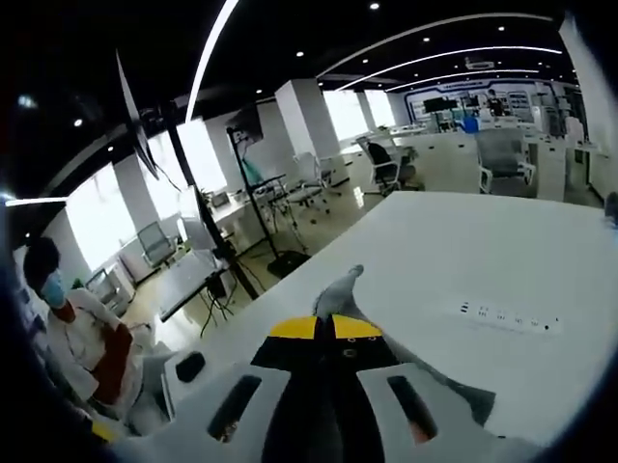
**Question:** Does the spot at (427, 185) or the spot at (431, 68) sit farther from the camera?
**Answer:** The spot at (431, 68).

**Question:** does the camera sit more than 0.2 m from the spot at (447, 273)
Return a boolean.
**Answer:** True

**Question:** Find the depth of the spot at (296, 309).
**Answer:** 0.47 m.

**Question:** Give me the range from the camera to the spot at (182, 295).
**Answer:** 0.46 m.

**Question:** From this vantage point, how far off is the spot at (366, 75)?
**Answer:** 4.41 m.

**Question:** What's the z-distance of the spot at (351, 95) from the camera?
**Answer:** 5.07 m.

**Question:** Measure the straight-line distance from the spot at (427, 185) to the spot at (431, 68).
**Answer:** 4.70 m.

